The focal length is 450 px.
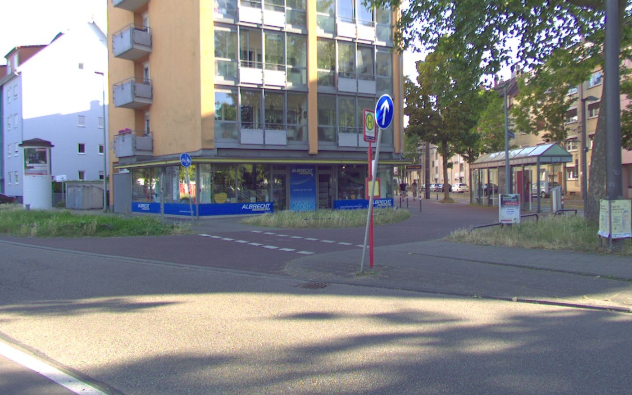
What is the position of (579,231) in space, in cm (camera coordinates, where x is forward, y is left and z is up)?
(1197, -708, -89)

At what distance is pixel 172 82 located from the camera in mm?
22584

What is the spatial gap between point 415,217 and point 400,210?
0.76 meters

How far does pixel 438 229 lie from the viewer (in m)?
15.5

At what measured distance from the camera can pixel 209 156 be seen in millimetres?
19848

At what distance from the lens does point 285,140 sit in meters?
21.3

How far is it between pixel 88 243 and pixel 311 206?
1192 centimetres

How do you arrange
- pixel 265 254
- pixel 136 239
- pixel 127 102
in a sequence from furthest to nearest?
pixel 127 102 → pixel 136 239 → pixel 265 254

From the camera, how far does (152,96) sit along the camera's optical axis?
24.1m

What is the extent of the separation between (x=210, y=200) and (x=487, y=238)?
13.4m

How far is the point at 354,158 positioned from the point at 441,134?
13.9 meters

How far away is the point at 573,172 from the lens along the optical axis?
144 ft

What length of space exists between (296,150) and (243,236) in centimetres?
788

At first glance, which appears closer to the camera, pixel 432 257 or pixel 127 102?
pixel 432 257

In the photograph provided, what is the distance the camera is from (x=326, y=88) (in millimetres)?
22354

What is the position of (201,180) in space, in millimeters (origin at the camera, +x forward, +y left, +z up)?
(21174, 5374, 768)

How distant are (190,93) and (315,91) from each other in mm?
5967

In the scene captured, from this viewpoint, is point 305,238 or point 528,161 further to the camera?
point 528,161

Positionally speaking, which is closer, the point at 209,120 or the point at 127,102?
the point at 209,120

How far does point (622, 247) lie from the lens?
33.2ft

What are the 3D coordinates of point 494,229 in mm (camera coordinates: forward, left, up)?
(14181, -5664, -999)

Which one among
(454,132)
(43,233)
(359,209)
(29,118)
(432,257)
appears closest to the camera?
(432,257)

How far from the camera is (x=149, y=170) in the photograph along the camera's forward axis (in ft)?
79.0
